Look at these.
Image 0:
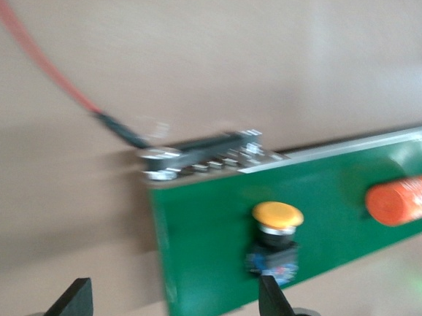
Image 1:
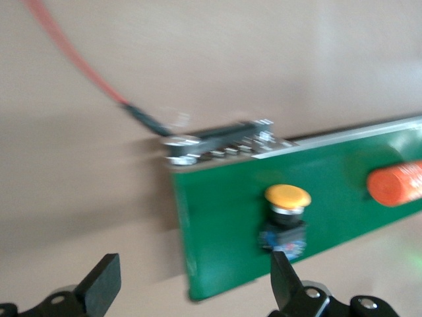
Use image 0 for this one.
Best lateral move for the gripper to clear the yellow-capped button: left.
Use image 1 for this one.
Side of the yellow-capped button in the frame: right.
